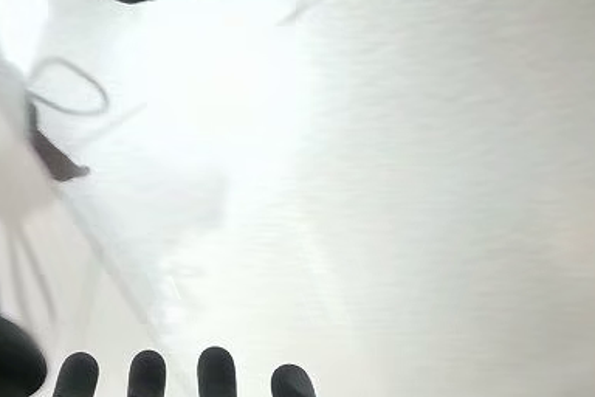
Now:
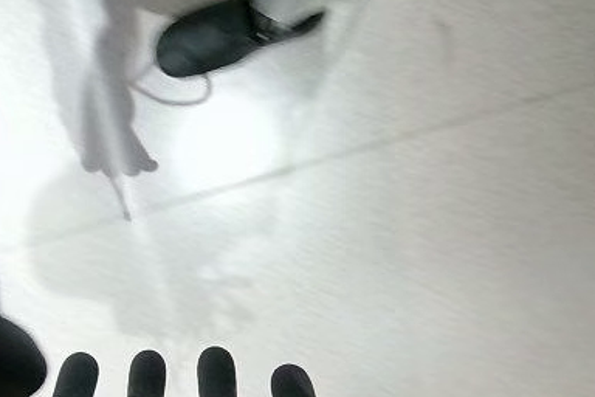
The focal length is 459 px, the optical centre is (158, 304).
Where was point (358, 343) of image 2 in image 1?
[483, 148]
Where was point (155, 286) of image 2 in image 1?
[259, 137]
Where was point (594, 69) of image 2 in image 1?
out of view
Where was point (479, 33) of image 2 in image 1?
out of view
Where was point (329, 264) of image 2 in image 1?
[442, 63]
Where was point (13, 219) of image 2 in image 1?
[95, 97]
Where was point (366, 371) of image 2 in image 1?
[494, 178]
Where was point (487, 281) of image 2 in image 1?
out of view
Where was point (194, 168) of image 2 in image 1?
out of view
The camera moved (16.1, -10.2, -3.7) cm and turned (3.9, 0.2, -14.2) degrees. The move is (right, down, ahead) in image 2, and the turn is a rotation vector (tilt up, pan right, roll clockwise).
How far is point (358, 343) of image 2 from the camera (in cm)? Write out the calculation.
Match in image 1: (483, 148)
Lens distortion: small
Without the rotation = (483, 148) rotated by (-3.9, -0.2, 14.2) degrees = (500, 264)
Disparity in x = 500 - 358 = 142 px
Pixels from centre = 500 - 158 = 342 px
Depth = (focal length · move right - pixels from centre · move ahead) / disparity = (459 · 16.1 - 342 · (-3.7)) / 142 = (7389.9 - (-1265.4)) / 142 = 8655.3 / 142 = 61.0 cm
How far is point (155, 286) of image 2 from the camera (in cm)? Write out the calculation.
Match in image 1: (259, 137)
Lens distortion: small
Without the rotation = (259, 137) rotated by (-3.9, -0.2, 14.2) degrees = (289, 200)
Disparity in x = 289 - 155 = 134 px
Pixels from centre = 289 - 158 = 131 px
Depth = (focal length · move right - pixels from centre · move ahead) / disparity = (459 · 16.1 - 131 · (-3.7)) / 134 = (7389.9 - (-484.7)) / 134 = 7874.6 / 134 = 58.8 cm
